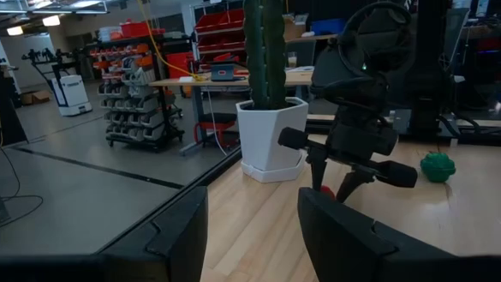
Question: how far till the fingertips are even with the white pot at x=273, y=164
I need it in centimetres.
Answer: 38.9 centimeters

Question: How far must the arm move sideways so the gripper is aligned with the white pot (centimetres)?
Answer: 7.2 centimeters to the right

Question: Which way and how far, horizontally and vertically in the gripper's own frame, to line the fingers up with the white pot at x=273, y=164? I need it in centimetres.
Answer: 7.2 centimeters to the right; 14.0 centimeters down

